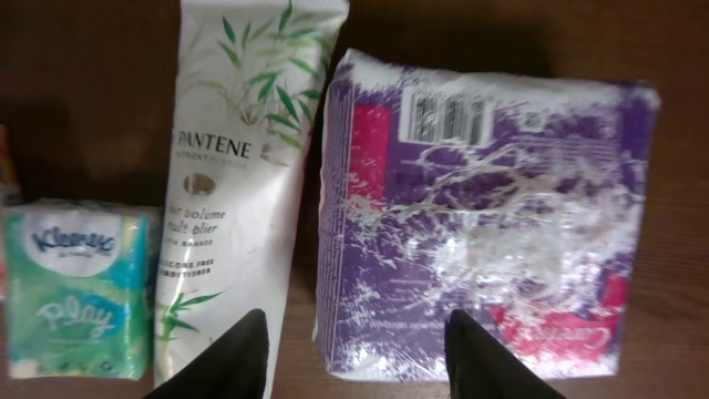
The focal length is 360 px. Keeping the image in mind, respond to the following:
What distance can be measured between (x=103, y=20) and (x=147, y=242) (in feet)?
0.341

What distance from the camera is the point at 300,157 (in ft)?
0.516

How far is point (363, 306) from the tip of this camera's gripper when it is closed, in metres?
0.036

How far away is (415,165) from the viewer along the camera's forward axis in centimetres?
12.5

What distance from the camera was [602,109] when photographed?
13.4 centimetres

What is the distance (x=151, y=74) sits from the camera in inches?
6.59

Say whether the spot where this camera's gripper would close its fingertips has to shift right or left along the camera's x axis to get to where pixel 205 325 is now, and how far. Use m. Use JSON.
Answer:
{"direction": "left", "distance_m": 0.060}

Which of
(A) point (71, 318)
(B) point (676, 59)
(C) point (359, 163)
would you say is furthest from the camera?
(B) point (676, 59)

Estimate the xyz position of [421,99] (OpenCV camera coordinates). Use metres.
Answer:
(0.024, -0.034, 0.124)

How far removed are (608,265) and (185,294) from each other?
6.53 inches

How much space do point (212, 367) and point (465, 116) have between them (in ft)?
0.350

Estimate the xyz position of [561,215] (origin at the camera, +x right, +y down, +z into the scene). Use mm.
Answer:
(75, 6, 128)

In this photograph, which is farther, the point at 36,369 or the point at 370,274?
the point at 36,369

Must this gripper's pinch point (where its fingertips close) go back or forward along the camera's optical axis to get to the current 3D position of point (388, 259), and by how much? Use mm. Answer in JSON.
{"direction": "forward", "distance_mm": 33}

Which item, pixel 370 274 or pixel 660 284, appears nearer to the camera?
pixel 370 274

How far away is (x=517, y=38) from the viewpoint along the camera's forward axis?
18.6 cm

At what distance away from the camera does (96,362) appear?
0.151m

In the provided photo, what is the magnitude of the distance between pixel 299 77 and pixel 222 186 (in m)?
0.052

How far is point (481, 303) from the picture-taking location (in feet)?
0.443

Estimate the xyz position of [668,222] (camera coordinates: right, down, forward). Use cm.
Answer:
(18.7, 1.4, 21.0)

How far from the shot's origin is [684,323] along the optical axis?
0.721 feet

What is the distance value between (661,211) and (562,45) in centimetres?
11.4

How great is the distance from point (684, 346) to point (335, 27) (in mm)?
279

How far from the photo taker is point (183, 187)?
13.7 cm

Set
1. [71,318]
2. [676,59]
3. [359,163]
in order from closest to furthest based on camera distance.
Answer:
1. [359,163]
2. [71,318]
3. [676,59]

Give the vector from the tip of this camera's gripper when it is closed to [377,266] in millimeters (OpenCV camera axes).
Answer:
(9, -10, 34)

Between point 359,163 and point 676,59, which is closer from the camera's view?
point 359,163
